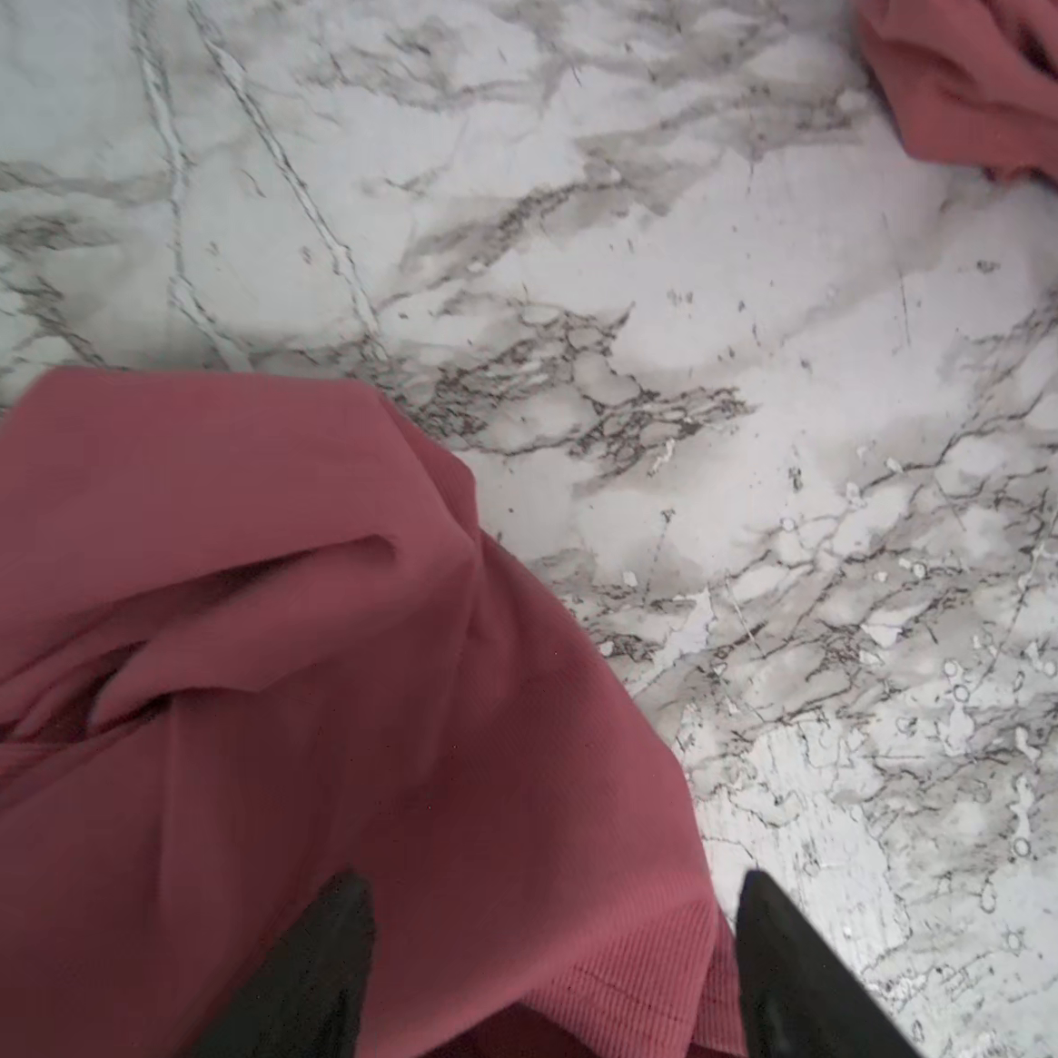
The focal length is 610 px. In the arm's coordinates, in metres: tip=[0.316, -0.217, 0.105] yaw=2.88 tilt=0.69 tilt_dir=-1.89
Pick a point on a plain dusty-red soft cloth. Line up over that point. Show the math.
Plain dusty-red soft cloth: at (216, 661)
Spot straight below the gripper: (523, 808)
Gap right in the picture ≈ -0.080 m
Gap up in the picture ≈ 0.040 m
Picture right, in the arm's axes = (cos(yaw), sin(yaw)) = (cos(2.88), sin(2.88)) = (-0.966, 0.259)
Picture up, in the arm's axes = (-sin(yaw), cos(yaw)) = (-0.259, -0.966)
Move = gap right × picture right + gap up × picture up = -0.080 × (-0.966, 0.259) + 0.040 × (-0.259, -0.966) = (0.067, -0.059) m
Goal = tip + move = (0.316, -0.217) + (0.067, -0.059) = (0.383, -0.276) m
Length of the move = √(0.067² + (-0.059)²) = 0.089 m
Lined up before moving (within 0.02 m)? 0.089 ≥ 0.02, so no
